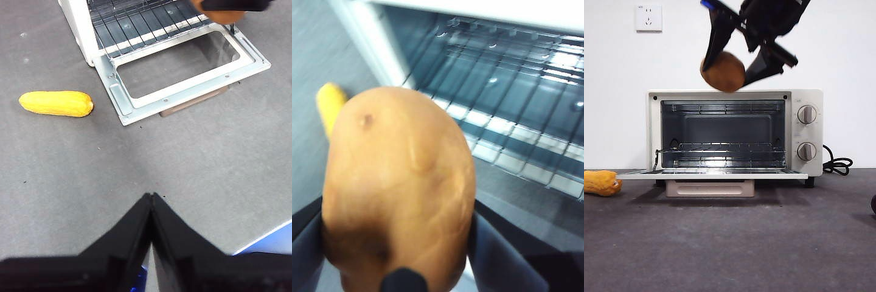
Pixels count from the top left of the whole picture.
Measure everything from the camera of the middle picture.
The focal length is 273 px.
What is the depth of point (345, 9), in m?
0.238
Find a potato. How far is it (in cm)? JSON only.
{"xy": [398, 183], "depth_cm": 8.4}
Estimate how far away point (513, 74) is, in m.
0.332
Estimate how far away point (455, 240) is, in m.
0.092
